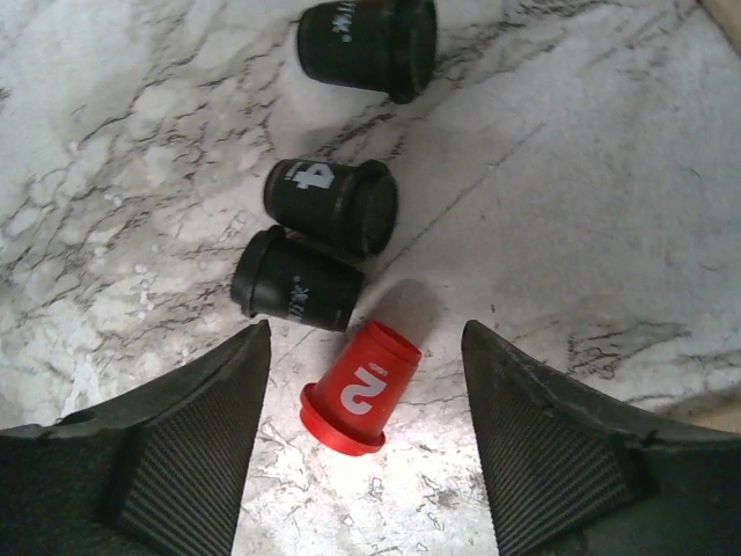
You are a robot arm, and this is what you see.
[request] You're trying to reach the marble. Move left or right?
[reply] right
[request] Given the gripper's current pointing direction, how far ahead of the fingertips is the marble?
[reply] 52 mm
